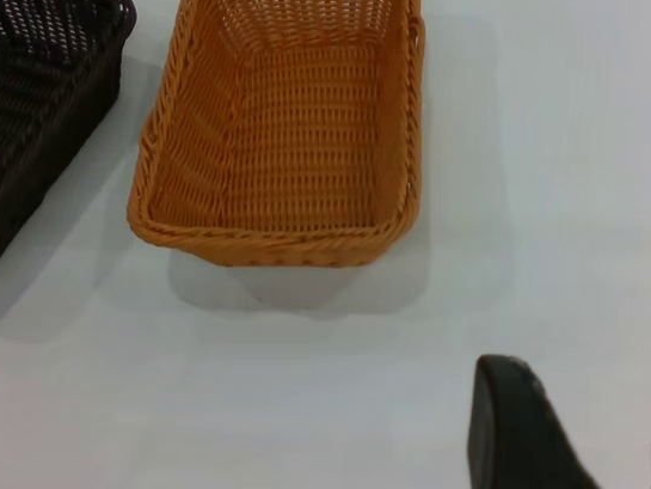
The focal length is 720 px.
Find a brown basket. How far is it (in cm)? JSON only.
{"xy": [286, 108], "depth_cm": 59.5}
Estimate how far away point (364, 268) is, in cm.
52.0
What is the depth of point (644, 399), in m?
0.450
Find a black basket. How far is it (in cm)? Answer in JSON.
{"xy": [11, 120], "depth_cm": 63.4}
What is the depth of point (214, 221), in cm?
53.9
